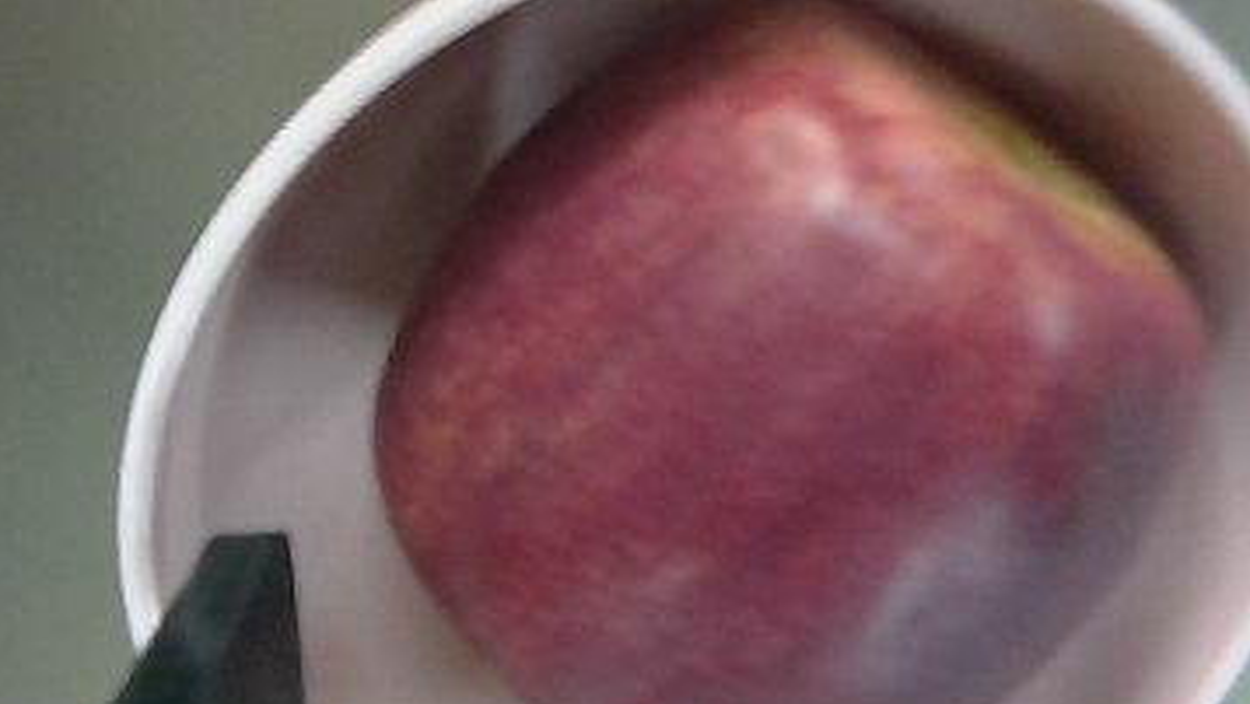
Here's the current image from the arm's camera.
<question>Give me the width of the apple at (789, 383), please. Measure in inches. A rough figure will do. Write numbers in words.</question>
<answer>three inches</answer>
